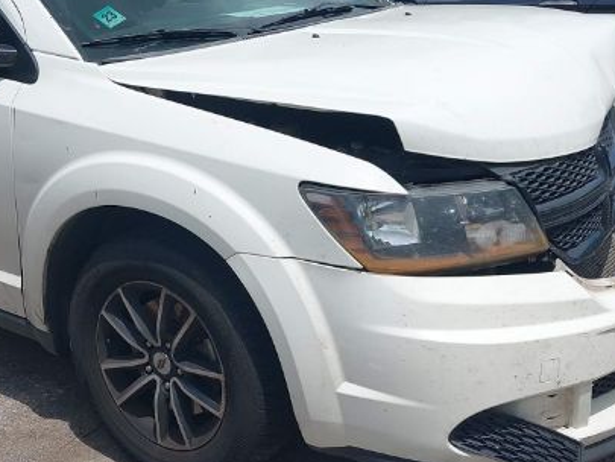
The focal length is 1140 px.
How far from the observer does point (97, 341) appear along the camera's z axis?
358 centimetres

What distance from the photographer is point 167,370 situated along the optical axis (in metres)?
3.43

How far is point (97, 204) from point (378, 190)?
914mm

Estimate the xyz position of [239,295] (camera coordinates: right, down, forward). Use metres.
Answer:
(-0.19, 0.18, 3.18)

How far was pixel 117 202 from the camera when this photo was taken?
10.9ft

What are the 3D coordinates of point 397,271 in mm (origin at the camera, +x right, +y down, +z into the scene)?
(228, 102, 2961)

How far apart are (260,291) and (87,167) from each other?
0.72 meters

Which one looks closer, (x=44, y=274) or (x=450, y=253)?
(x=450, y=253)

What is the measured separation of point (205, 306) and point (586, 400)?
106cm

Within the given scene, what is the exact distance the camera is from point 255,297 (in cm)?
309

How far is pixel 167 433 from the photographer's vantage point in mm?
3508

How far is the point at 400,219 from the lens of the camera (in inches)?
117

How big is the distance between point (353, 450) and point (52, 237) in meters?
1.16

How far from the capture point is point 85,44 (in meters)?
3.60

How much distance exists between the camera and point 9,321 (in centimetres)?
388

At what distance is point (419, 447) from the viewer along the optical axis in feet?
9.97

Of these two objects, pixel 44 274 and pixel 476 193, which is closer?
pixel 476 193

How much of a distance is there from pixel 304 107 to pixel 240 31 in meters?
0.85

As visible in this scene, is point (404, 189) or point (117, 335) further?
point (117, 335)

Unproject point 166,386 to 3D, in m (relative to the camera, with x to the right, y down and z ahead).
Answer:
(-0.43, 0.47, 3.46)

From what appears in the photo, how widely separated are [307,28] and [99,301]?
1219mm
